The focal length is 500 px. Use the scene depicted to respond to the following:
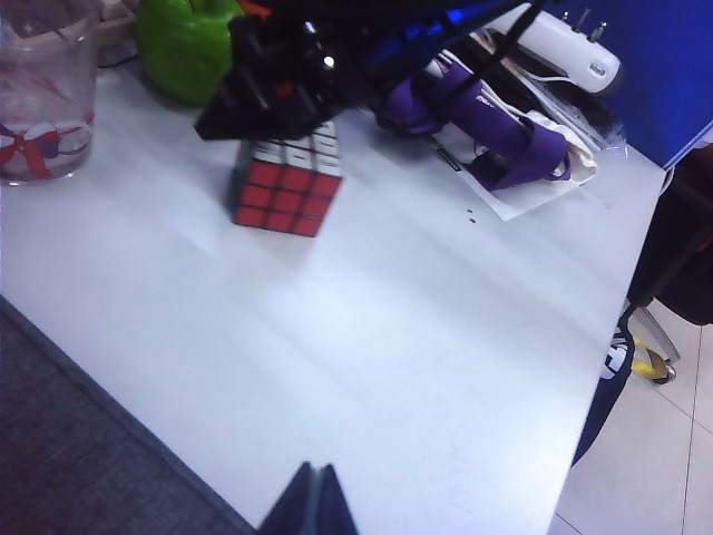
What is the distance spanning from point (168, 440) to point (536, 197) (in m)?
0.39

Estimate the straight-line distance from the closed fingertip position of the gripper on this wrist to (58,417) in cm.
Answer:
15.5

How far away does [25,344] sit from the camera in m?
0.21

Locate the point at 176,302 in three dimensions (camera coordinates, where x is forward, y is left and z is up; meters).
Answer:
(0.272, 0.102, -0.018)

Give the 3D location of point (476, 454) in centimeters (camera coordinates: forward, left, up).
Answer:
(28.9, -6.3, -10.6)

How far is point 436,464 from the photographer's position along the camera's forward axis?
275 millimetres

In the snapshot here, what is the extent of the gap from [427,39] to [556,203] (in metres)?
0.32

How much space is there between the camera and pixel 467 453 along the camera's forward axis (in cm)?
28.7

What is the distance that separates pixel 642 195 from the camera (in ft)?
1.93

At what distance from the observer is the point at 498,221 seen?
0.44 m

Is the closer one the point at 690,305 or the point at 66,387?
the point at 66,387

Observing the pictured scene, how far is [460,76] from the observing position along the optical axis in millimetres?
416

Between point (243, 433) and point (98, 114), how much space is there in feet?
0.76

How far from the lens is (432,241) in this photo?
39.0 centimetres

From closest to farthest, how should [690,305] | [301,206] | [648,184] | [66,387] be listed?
[66,387]
[301,206]
[648,184]
[690,305]

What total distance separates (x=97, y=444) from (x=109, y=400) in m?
0.02

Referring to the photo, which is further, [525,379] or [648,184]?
[648,184]

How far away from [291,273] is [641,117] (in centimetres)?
52.3

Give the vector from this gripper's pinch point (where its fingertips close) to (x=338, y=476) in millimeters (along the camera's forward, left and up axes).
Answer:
(154, 4, -64)

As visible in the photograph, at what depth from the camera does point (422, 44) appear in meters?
0.22

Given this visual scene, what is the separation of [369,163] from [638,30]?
37.6 centimetres

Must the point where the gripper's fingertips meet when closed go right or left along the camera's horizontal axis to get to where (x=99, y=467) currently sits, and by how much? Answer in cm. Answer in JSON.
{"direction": "left", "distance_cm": 9.3}

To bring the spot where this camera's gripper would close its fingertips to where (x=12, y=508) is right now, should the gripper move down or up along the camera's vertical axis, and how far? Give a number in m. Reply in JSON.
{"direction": "down", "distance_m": 0.046}

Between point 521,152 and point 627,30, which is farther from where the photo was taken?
point 627,30

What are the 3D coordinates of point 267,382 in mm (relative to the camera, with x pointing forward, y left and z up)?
(265, 51, -60)

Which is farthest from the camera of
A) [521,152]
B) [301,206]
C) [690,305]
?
[690,305]

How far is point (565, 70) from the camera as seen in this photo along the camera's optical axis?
0.52 m
